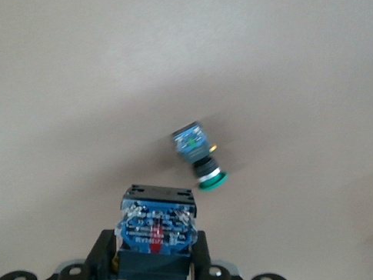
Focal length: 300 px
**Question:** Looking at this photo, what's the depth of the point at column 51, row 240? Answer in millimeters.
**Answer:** 385 mm.

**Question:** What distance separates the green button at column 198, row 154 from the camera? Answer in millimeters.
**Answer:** 342 mm.

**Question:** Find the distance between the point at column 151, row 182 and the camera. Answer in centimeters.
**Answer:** 37.6 cm.

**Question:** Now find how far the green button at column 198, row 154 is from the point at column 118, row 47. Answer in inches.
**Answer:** 6.0 in.

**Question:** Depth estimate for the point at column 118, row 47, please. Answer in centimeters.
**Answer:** 33.9 cm.

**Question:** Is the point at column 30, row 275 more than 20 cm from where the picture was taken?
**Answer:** No.

